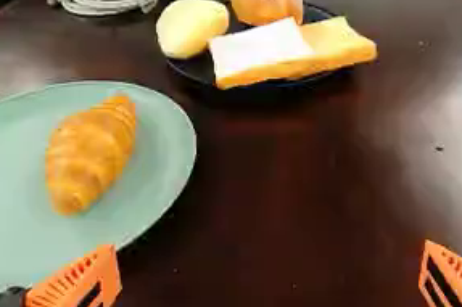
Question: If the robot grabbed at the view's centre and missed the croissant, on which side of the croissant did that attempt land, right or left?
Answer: Right.

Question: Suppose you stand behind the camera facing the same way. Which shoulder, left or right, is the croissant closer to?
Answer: Left.

